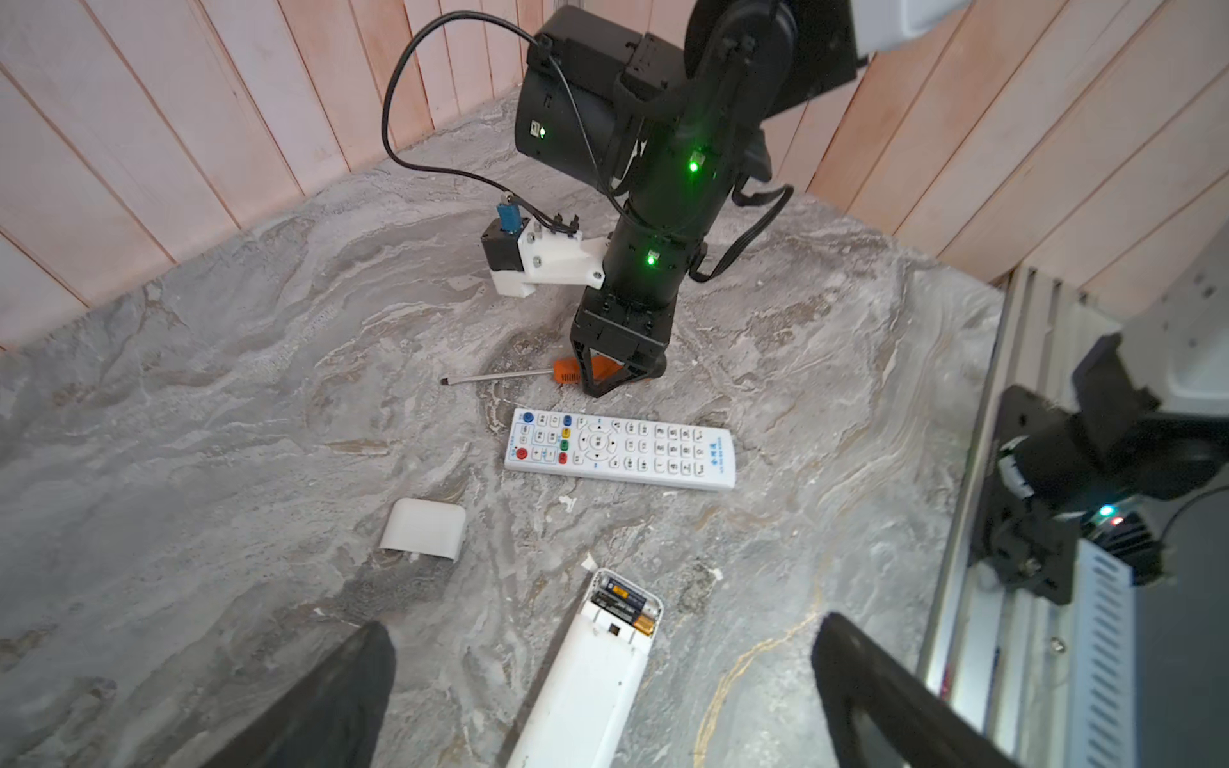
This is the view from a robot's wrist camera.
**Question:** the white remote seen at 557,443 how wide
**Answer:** ~4.8 cm

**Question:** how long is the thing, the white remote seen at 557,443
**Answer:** ~18.2 cm

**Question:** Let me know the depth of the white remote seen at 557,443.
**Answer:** ~34.4 cm

